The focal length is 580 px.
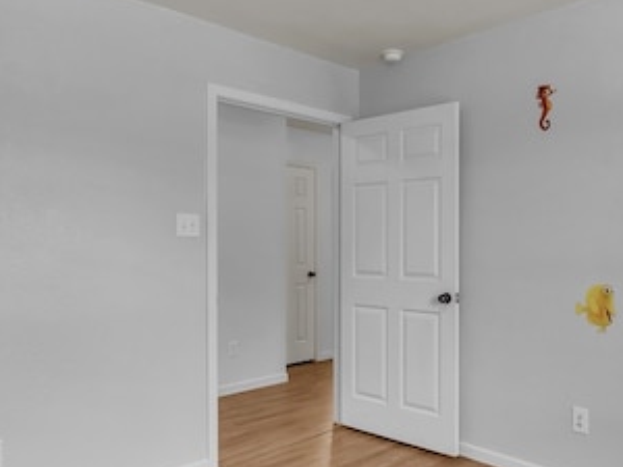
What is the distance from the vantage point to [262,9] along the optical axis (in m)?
3.05

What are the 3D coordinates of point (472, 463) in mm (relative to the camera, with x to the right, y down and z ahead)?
(901, 1281, 3084)

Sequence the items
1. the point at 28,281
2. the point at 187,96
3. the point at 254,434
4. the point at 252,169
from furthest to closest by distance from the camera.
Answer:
the point at 252,169 → the point at 254,434 → the point at 187,96 → the point at 28,281

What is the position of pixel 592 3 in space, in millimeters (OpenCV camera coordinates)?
(1357, -1107, 2649)

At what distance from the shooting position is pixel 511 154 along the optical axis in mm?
2991

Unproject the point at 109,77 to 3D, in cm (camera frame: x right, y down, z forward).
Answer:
(-91, -72, 296)

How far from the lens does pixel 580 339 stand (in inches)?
105

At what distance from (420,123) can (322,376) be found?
2.85 metres

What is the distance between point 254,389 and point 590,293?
3157 millimetres

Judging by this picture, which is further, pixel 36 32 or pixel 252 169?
pixel 252 169

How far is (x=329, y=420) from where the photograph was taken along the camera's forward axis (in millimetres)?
4045

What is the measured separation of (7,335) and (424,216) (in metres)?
2.09

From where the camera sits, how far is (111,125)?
296cm

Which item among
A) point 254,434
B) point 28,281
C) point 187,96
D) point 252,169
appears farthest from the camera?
point 252,169

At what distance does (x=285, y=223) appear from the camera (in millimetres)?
5618

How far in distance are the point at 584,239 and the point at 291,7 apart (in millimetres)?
1847

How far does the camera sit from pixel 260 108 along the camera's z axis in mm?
3552

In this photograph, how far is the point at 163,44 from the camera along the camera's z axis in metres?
3.12

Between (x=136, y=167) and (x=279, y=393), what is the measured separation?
2.51 metres

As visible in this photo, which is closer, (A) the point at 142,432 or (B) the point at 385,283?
(A) the point at 142,432

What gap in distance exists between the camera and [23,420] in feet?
8.81

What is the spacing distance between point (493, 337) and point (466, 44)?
1663 mm
